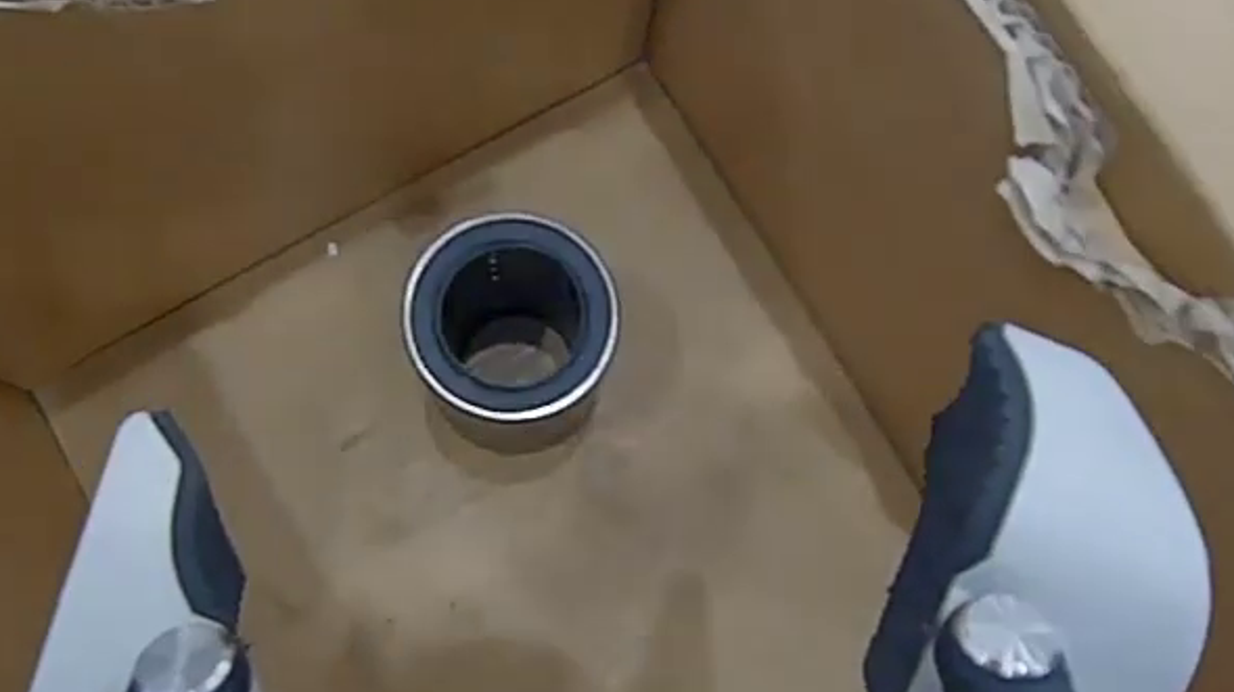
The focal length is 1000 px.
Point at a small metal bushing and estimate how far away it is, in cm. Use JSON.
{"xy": [507, 308], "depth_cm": 26.6}
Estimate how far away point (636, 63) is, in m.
0.323
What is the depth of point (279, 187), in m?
0.268
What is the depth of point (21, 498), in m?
0.252
